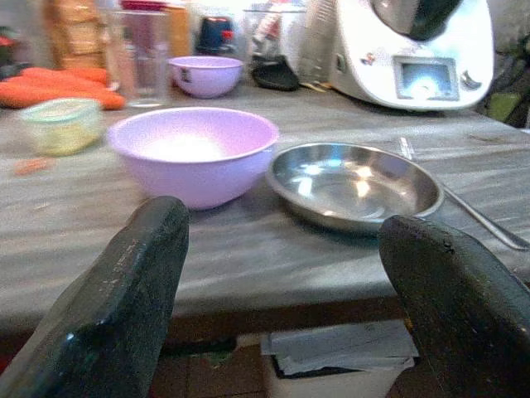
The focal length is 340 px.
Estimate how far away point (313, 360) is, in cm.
69.4
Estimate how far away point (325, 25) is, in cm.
71.3
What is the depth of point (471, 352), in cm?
6.5
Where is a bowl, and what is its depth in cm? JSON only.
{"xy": [191, 151], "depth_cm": 34.4}
